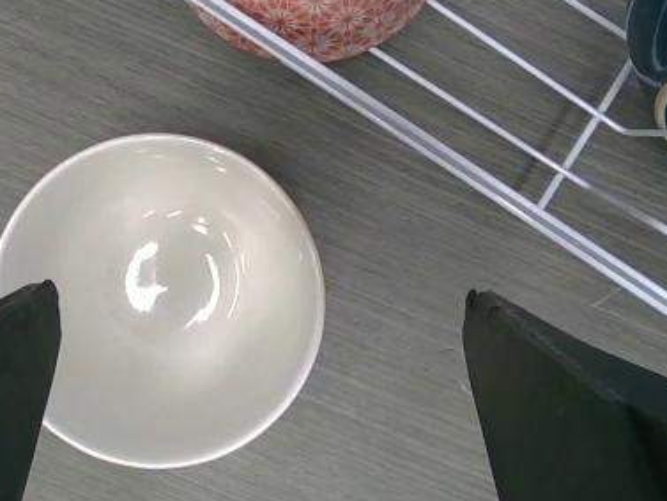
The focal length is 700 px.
Prompt: How much distance separates the camera from the surface at (494, 29) in m?
Response: Maybe 0.305 meters.

Prompt: Depth check: is the surface at (487, 239) in front of the surface at (32, 347) from the camera's point of view? (Y/N)
Response: N.

Prompt: the depth at the surface at (326, 372) in m?
Response: About 0.311 meters.

Prompt: Compute the depth of the surface at (234, 36) in camera coordinates. I need it in m.
Response: About 0.268 meters.

Prompt: Q: distance between the surface at (487, 239) and the surface at (494, 29) in m?
Response: Around 0.092 meters.

Prompt: So how far away from us is the surface at (625, 468) in this picture in m?
Response: Close to 0.086 meters.

Prompt: How far from the camera would you say the surface at (46, 112) is in m?
Response: Maybe 0.287 meters.

Prompt: Estimate the real-world distance between the surface at (46, 112) and the surface at (234, 36). I need it in m.
Response: Around 0.090 meters, point to point.

